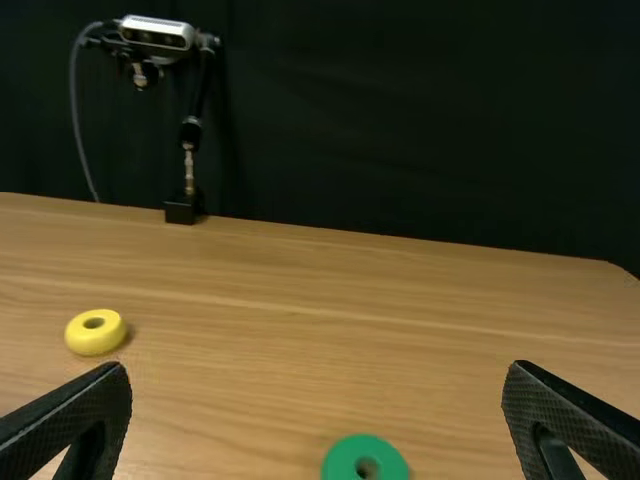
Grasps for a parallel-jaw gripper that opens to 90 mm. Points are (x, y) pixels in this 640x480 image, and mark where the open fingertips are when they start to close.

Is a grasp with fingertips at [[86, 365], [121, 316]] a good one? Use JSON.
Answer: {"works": true}

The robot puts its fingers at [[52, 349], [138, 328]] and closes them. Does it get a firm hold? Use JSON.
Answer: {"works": true}

